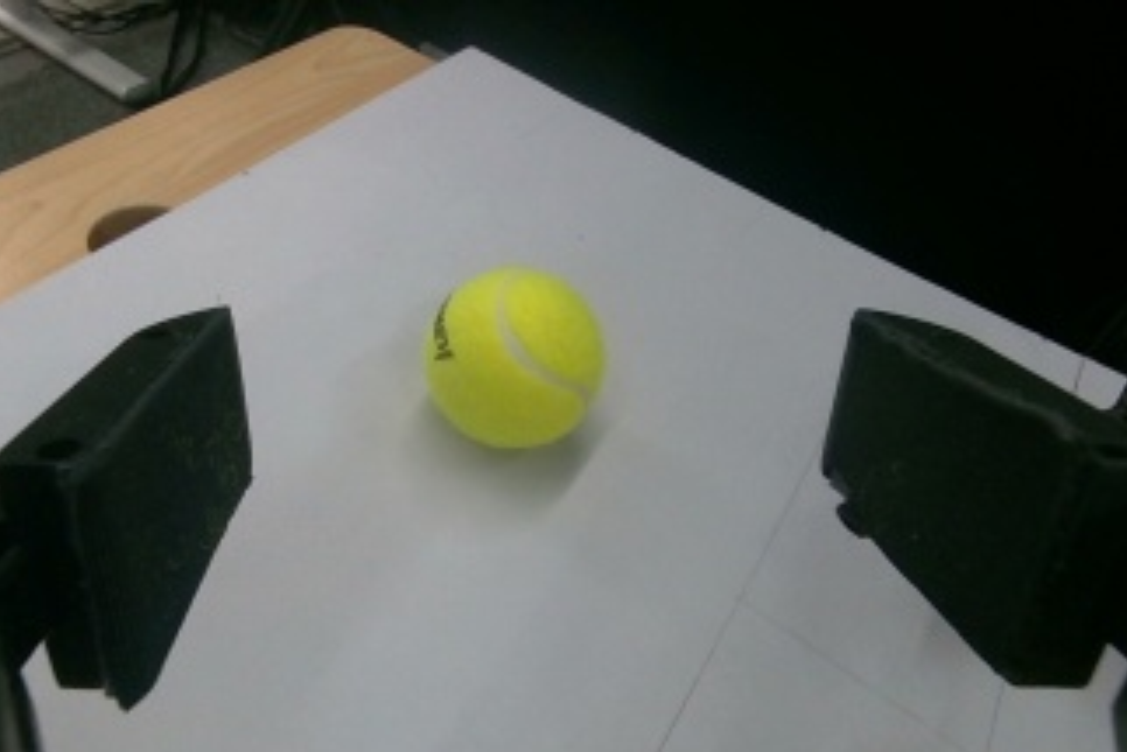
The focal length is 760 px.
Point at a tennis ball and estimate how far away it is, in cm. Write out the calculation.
Position in the image: (512, 348)
Edges: (425, 356), (603, 356)
Size in pixels = 603 - 425 = 178 px
True size: about 6.3 cm
Distance = focal length * true size / size in pixels = 760 * 6.3 / 178 = 26.9 cm
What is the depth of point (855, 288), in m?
0.406
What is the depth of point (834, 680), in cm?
26.3
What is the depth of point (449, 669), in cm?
24.3
